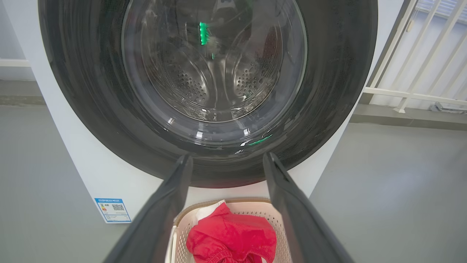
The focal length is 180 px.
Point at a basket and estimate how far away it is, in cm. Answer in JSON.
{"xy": [257, 206], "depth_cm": 46.5}
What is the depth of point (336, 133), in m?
0.389
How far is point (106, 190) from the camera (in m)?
0.406
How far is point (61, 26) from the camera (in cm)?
20.5
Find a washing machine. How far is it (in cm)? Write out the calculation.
Location: (150, 99)
Endpoints: (50, 111), (351, 111)
Apparent span = 351 - 50 = 301 px
Real span ≈ 51.2 cm
Depth = focal length · real span / apparent span = 180 · 51.2 / 301 = 30.6 cm
